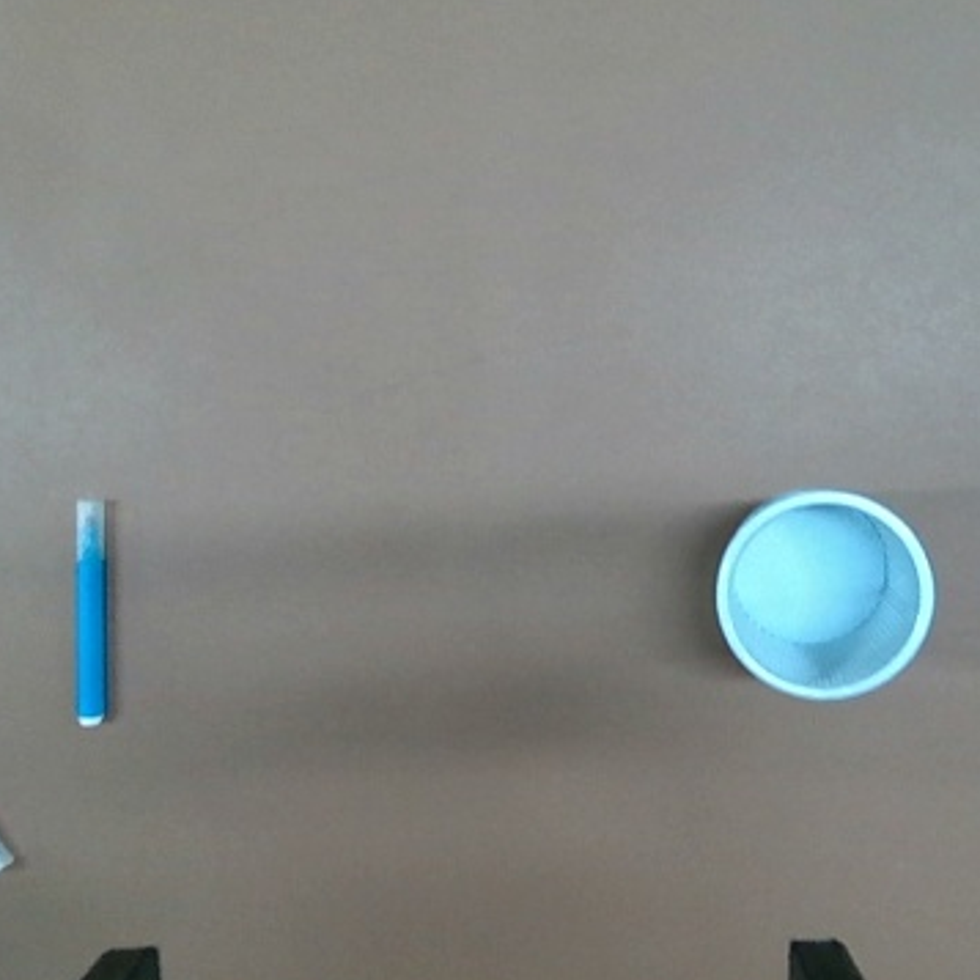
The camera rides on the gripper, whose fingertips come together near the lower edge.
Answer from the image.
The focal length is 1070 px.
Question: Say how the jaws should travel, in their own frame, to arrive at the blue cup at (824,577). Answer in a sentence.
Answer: I'd say 153 millimeters to the right, 16 millimeters up and 370 millimeters forward.

